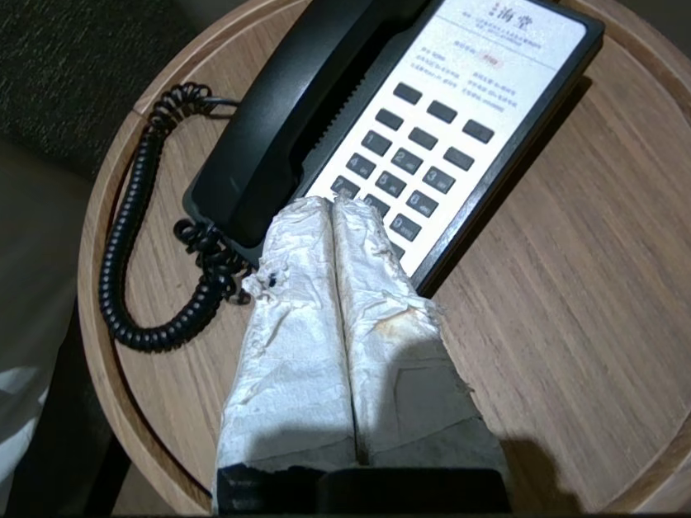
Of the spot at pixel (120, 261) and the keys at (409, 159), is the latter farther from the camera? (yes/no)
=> no
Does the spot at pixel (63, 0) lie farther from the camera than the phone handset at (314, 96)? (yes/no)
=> yes
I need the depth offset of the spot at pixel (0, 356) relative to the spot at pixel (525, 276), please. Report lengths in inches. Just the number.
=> 8.9
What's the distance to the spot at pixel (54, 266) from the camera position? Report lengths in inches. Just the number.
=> 23.0
